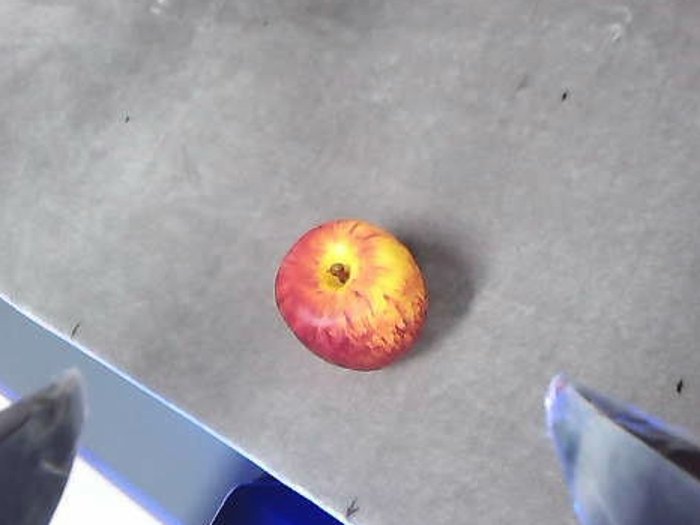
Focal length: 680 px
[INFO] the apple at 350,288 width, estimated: 3.0 inches.
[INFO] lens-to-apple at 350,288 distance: 12.3 inches.
